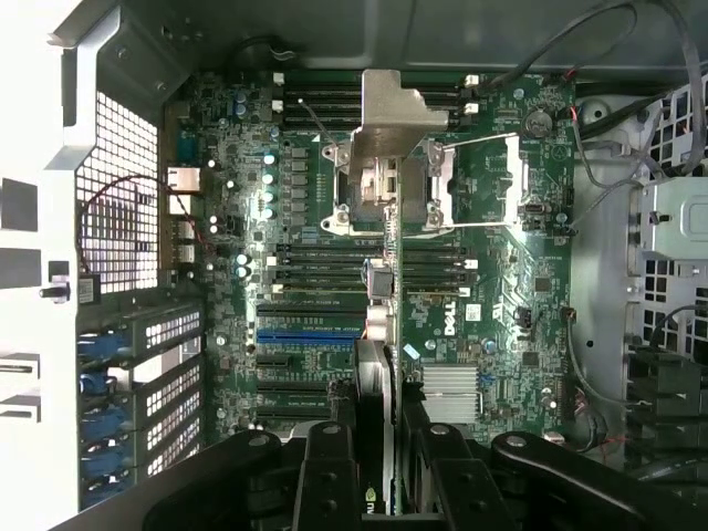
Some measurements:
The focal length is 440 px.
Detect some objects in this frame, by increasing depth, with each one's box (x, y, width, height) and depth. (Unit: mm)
black cable: [626, 456, 82, 25]; 264 mm
black cable: [225, 34, 71, 36]; 308 mm
black cable: [569, 108, 95, 121]; 312 mm
black RAM module slot: [284, 81, 175, 16]; 328 mm
green motherboard: [176, 71, 398, 373]; 332 mm
black RAM module slot: [282, 115, 177, 17]; 333 mm
silver heatsink: [423, 364, 56, 60]; 336 mm
black RAM module slot: [275, 278, 88, 10]; 337 mm
blue PCIe slot: [257, 330, 104, 16]; 339 mm
black RAM module slot: [256, 354, 37, 15]; 340 mm
black RAM module slot: [257, 304, 109, 15]; 340 mm
black cable: [580, 92, 87, 48]; 341 mm
black RAM module slot: [257, 406, 74, 14]; 342 mm
black RAM module slot: [257, 381, 72, 14]; 342 mm

